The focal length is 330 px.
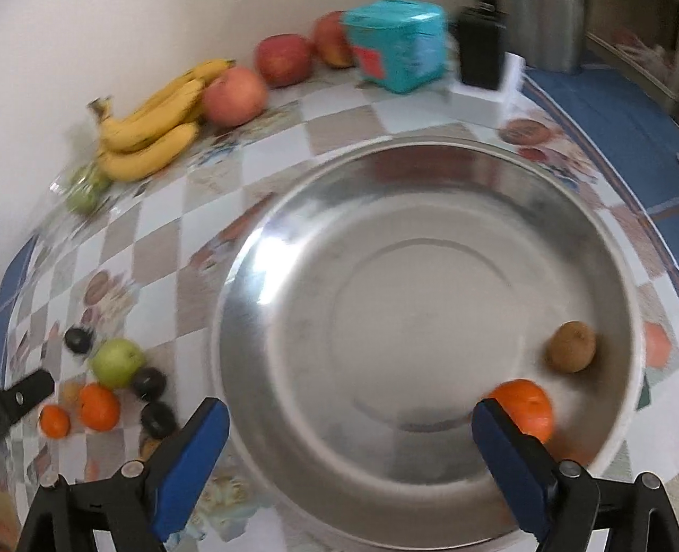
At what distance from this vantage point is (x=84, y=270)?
30.9 cm

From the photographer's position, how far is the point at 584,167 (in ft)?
0.632

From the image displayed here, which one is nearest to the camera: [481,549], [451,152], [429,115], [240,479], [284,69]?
[481,549]

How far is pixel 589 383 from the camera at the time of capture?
0.124m

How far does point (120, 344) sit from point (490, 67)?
34.8 centimetres

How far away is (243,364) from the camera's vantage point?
0.567 ft

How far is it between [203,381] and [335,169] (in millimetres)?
164

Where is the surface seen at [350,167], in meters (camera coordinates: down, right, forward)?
(-0.071, 0.007, 0.206)

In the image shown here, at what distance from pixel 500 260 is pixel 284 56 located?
1.066ft

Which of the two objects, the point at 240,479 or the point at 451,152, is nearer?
the point at 240,479

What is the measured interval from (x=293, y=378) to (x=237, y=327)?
1.73 inches

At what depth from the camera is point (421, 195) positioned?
20.9 cm

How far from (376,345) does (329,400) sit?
0.040 m

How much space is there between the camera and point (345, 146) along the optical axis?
0.260 m

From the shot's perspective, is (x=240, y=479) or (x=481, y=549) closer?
(x=481, y=549)

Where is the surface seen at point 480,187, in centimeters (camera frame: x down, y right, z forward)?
(-5.9, 9.0, 19.2)

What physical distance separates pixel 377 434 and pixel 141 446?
0.177 m

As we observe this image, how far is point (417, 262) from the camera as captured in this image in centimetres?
19.3

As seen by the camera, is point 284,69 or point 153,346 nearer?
point 153,346

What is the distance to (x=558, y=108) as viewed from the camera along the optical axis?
23.1cm

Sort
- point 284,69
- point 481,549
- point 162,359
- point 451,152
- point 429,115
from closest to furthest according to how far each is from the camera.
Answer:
point 481,549 → point 451,152 → point 162,359 → point 429,115 → point 284,69

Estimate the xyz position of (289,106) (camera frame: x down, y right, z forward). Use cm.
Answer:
(-18.8, -5.5, 32.2)

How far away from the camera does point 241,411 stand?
0.153 m
